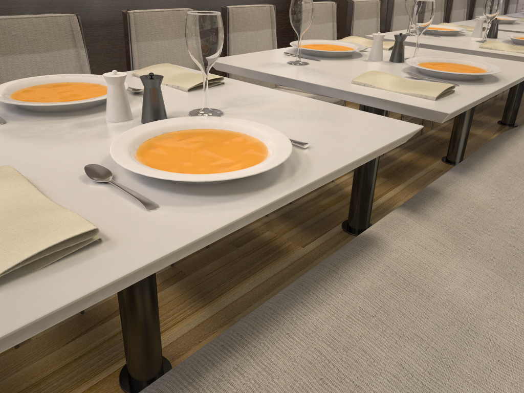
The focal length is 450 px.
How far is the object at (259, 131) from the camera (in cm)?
82.2
